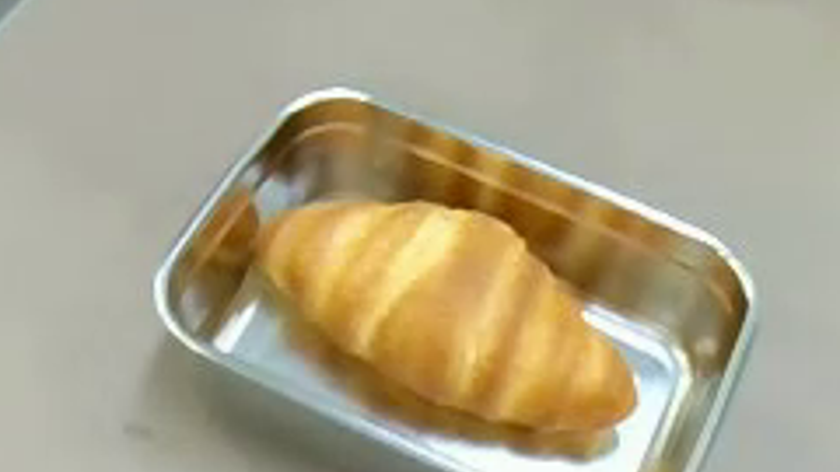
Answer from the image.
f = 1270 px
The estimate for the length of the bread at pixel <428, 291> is 14.3 centimeters.
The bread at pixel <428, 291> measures 6.8 centimeters across.
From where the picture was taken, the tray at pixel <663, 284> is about 45.2 centimeters away.
